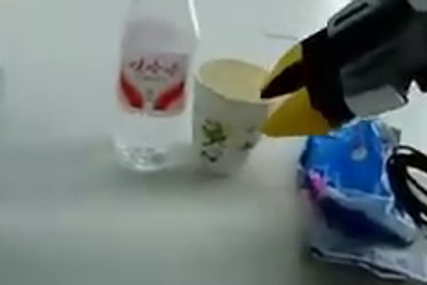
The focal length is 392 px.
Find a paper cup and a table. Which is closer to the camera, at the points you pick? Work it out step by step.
Paper cup: at (226, 117), depth ~ 28.8 cm
Table: at (17, 243), depth ~ 22.2 cm
Comparison: 22.2 < 28.8
Closer: table
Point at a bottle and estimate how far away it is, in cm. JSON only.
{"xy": [156, 63], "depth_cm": 24.5}
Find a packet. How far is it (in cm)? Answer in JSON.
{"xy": [359, 193], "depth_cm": 29.1}
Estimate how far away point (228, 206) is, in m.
0.306
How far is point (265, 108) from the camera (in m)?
0.287
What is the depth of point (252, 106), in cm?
28.1
